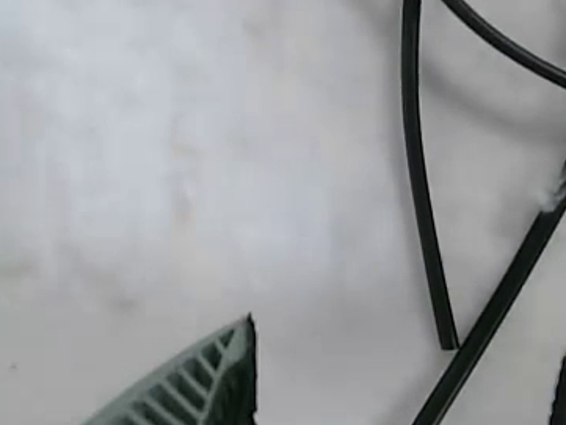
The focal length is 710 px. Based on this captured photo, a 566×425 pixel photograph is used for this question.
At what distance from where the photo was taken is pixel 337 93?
0.151 m

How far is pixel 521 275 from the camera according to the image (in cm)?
14.5

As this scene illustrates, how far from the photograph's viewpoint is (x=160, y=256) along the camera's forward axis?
0.157 m

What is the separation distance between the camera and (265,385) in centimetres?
15.4

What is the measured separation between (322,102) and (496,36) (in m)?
0.037

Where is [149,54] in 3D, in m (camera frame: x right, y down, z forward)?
(-0.029, -0.035, 0.156)

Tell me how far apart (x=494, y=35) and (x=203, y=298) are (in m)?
0.081

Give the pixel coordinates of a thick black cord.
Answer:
(491, 308)

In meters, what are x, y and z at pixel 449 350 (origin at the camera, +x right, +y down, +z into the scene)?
(0.034, 0.028, 0.148)

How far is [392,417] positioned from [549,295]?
41mm

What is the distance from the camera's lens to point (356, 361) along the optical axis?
152mm

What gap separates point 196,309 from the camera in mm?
156

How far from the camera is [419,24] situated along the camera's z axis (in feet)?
0.482

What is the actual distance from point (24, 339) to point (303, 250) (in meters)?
0.066

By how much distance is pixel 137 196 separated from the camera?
15.7 cm
